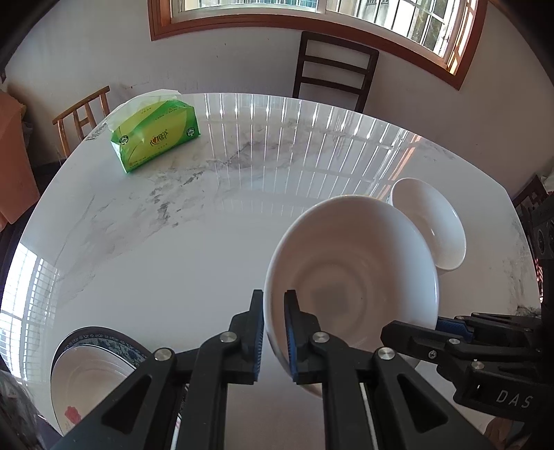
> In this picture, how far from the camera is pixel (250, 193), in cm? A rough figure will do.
approximately 25 cm
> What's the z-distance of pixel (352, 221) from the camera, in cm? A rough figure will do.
approximately 13 cm
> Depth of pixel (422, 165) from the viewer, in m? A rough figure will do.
approximately 0.33 m
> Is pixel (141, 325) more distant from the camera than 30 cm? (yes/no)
no
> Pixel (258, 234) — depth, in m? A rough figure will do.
approximately 0.22 m
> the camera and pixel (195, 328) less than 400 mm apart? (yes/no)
yes
